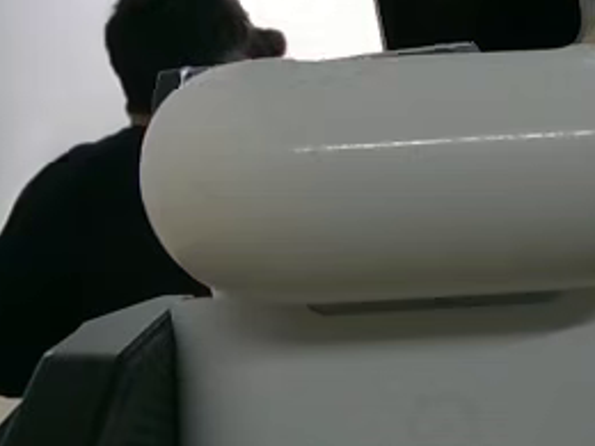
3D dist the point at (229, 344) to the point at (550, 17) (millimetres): 118
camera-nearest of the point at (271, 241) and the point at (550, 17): point at (271, 241)
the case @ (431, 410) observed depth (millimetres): 86
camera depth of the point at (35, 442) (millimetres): 70
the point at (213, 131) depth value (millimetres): 80
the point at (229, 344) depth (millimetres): 90
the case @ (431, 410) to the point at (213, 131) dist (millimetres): 34
